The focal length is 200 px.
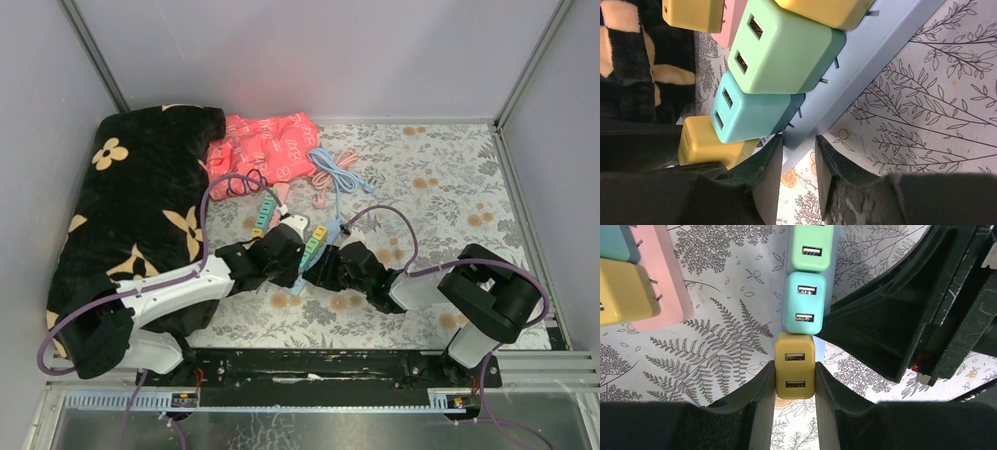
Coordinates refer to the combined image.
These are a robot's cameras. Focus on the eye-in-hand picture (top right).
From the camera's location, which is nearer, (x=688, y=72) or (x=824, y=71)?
(x=824, y=71)

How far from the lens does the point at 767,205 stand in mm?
80

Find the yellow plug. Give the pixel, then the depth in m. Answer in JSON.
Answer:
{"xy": [701, 142], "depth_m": 0.117}

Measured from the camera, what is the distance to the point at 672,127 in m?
0.136

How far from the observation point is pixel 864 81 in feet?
0.375

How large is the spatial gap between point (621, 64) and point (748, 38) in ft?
0.865

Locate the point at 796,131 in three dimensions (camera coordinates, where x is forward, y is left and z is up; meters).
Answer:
(0.139, 0.003, -0.011)

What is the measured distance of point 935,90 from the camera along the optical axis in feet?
0.338

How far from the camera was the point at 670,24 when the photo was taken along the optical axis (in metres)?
0.172

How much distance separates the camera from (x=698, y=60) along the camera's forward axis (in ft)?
1.065

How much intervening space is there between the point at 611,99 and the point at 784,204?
26.2 cm

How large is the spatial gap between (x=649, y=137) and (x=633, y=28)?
0.663 ft

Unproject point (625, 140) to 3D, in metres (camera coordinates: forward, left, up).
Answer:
(0.118, 0.103, -0.015)

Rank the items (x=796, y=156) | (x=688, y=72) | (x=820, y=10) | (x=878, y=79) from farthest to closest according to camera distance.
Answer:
1. (x=688, y=72)
2. (x=796, y=156)
3. (x=878, y=79)
4. (x=820, y=10)

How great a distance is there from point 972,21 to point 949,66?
0.79 inches

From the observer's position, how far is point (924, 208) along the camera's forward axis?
0.099 feet

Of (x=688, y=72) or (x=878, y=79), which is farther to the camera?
(x=688, y=72)

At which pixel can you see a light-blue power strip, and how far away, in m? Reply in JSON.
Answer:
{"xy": [861, 60], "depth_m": 0.100}

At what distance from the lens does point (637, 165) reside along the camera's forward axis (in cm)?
13.3
